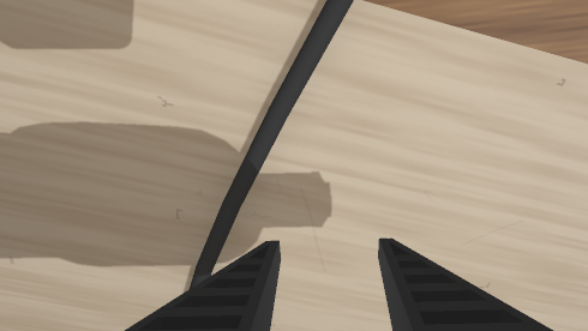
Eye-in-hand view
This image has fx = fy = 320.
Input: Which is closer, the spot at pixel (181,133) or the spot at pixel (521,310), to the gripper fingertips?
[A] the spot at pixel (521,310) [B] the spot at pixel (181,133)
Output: [B] the spot at pixel (181,133)
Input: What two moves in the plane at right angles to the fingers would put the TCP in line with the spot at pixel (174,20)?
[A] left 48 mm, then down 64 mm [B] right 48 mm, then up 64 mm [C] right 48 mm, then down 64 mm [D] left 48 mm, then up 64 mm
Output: [D] left 48 mm, then up 64 mm
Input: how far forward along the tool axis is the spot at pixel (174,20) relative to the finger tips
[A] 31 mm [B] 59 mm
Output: [A] 31 mm
